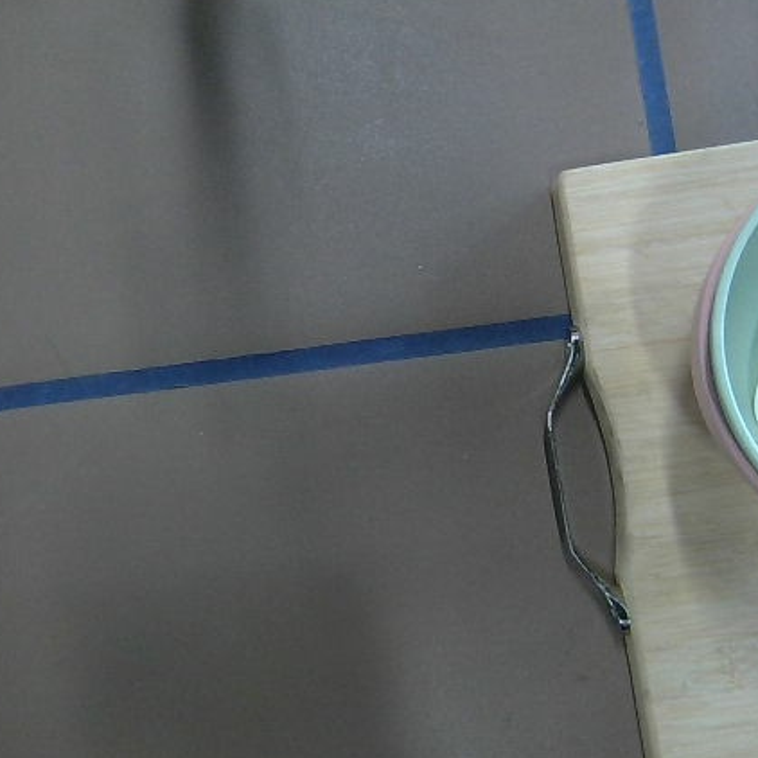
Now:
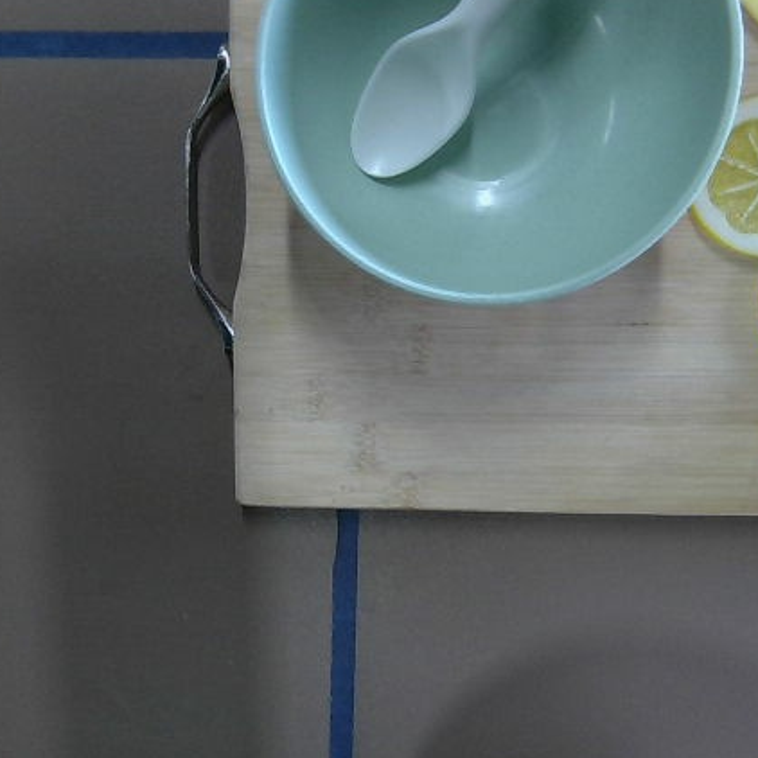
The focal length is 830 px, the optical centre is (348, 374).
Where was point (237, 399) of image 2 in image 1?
[645, 678]
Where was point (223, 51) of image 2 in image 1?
[576, 335]
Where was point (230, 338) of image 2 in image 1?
[622, 614]
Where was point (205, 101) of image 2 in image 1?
[562, 384]
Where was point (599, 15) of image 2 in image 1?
out of view
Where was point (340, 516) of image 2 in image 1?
out of view
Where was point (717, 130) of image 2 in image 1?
out of view
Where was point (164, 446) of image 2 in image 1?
[560, 736]
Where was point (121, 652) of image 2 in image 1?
out of view
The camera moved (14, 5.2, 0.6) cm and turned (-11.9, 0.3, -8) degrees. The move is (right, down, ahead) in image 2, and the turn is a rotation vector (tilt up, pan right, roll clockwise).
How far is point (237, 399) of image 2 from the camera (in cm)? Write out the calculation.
In image 1: (645, 678)
Lens distortion: small
Without the rotation = (645, 678) rotated by (11.9, -0.3, 8) degrees = (593, 529)
Parallax in x = 593 − 237 = 356 px
Pixels from centre = 593 − 348 = 245 px
Depth = (focal length × move right − pixels from centre × move ahead) ÷ parallax = (830 × 14 − 245 × 0.6) ÷ 356 = (11620 − 147) ÷ 356 = 11473 ÷ 356 = 32.2 cm
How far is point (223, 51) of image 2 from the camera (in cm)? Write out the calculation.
In image 1: (576, 335)
Lens distortion: small
Without the rotation = (576, 335) rotated by (11.9, -0.3, 8) degrees = (593, 192)
Parallax in x = 593 − 223 = 370 px
Pixels from centre = 593 − 348 = 245 px
Depth = (focal length × move right − pixels from centre × move ahead) ÷ parallax = (830 × 14 − 245 × 0.6) ÷ 370 = (11620 − 147) ÷ 370 = 11473 ÷ 370 = 31.0 cm
